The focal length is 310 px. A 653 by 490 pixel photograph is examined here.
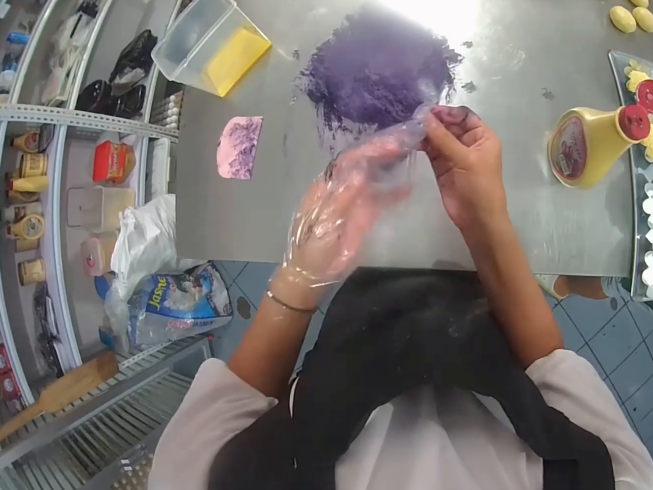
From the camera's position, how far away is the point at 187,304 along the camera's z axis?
4.701ft

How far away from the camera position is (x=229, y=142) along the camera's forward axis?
0.539 m

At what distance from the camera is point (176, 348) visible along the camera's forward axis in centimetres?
154.8

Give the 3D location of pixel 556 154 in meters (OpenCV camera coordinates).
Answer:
(0.308, -0.134, 0.321)

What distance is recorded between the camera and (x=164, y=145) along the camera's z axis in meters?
1.462

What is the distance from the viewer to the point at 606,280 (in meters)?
0.698

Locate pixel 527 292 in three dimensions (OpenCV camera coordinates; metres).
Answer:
(0.206, 0.048, 0.265)

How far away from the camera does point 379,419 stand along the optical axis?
181 mm

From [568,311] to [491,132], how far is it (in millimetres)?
1327

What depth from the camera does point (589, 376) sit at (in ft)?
0.703

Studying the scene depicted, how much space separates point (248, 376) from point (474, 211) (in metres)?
0.305

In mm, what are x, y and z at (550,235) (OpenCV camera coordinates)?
(328, -19, 367)

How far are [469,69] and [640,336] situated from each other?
1.722 meters

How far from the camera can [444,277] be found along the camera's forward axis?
41.4 cm

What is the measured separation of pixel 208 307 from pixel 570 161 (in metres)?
1.659

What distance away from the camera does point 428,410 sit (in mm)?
188
